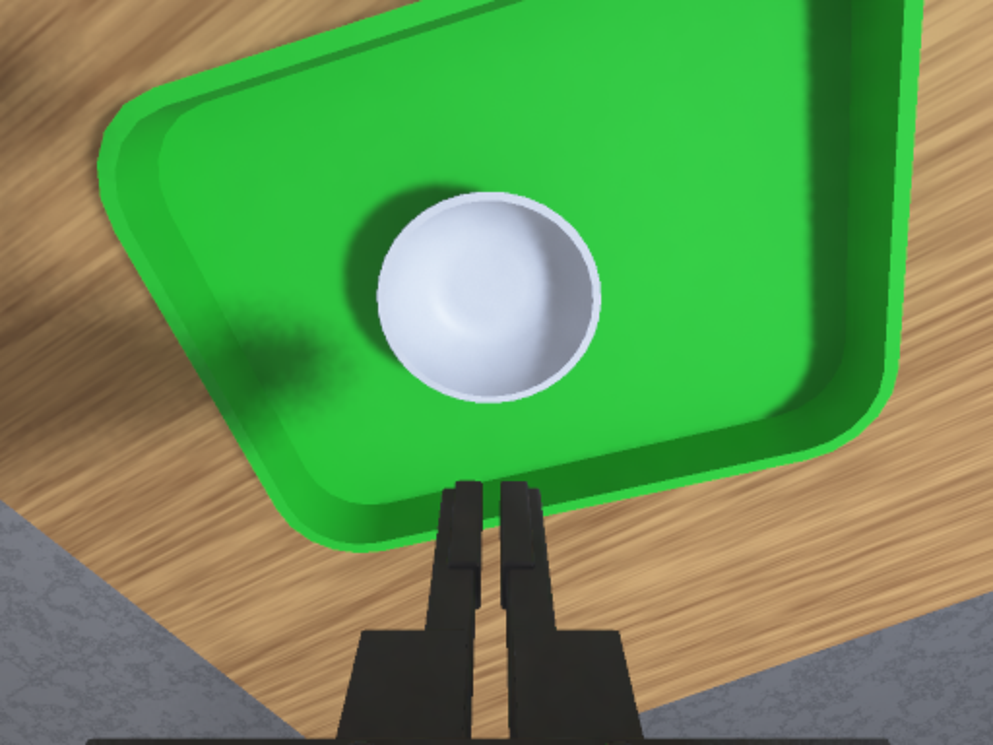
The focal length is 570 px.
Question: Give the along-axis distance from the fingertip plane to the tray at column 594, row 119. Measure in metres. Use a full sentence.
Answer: Measured along the approach axis, the fingertips are short of the tray at column 594, row 119 by 0.120 m.

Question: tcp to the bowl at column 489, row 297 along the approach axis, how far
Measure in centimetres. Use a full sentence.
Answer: Depth-wise, along the approach, the bowl at column 489, row 297 lies in front of the fingers by 11.6 cm.

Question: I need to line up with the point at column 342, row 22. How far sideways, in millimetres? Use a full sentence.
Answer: Relative to the jaws, the side-to-side position of the point at column 342, row 22 is 52 mm left.

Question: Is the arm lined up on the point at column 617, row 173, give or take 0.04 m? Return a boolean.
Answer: false

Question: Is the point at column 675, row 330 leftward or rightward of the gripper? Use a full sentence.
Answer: To center on the point at column 675, row 330, the arm must translate right.

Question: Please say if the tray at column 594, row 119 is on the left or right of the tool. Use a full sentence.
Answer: In the photo, the tray at column 594, row 119 is found to the right of the gripper.

